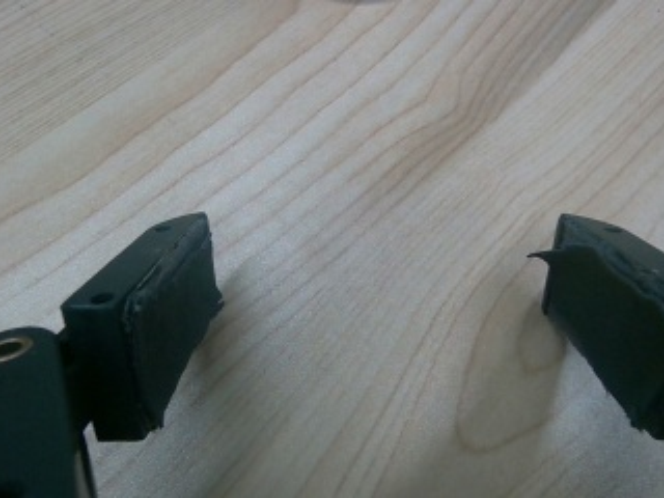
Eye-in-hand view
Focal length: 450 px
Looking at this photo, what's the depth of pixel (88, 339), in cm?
approximately 6.2 centimetres
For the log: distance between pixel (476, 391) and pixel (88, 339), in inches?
approximately 2.9 inches
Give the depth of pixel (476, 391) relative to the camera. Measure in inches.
approximately 3.7 inches
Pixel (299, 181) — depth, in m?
approximately 0.117 metres
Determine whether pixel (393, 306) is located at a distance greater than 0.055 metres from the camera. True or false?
true
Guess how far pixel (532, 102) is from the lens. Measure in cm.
approximately 12.7 centimetres
